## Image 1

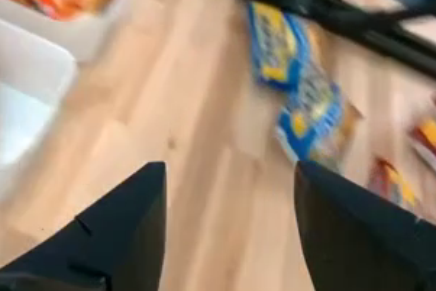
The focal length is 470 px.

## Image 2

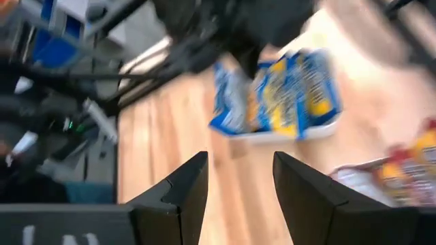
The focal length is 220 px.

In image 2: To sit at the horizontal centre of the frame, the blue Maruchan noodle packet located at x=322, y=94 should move left.
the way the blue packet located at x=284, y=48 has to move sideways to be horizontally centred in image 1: left.
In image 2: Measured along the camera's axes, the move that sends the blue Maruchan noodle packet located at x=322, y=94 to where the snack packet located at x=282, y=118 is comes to 0.052 m left, 0.034 m down and 0.018 m forward.
